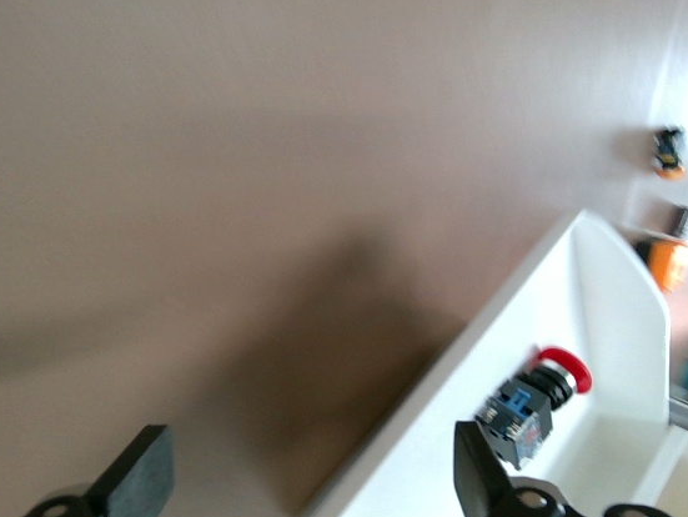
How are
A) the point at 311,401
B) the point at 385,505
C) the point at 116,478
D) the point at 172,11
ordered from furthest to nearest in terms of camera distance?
the point at 311,401 → the point at 385,505 → the point at 172,11 → the point at 116,478

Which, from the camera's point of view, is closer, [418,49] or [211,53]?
[211,53]

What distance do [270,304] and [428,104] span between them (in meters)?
0.207

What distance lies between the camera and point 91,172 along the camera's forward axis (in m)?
0.249

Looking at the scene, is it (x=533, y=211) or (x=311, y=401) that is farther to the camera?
(x=533, y=211)

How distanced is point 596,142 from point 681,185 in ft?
1.457

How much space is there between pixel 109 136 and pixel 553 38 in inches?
17.26

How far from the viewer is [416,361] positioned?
50.1 centimetres

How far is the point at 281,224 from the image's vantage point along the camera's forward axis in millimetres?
338

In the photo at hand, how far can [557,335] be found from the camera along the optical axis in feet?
1.349

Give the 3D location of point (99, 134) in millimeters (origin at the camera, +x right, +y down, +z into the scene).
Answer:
(-125, -64, 246)

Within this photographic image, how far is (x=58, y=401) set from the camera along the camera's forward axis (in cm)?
27.5

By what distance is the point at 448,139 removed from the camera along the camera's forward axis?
42.5 cm

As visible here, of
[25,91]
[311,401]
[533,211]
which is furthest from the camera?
[533,211]

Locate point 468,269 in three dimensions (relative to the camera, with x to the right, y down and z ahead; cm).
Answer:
(13.2, 1.1, 51.1)

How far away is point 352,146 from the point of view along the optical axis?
0.358 meters

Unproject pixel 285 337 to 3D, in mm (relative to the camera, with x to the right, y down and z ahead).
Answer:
(-45, 61, 374)

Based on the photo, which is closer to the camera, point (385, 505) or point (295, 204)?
point (385, 505)

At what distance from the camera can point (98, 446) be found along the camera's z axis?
0.300 meters

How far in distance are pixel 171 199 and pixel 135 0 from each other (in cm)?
10.4

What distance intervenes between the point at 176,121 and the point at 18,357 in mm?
151

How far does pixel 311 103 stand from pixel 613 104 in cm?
48.3

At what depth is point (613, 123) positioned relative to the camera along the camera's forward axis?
2.084 feet
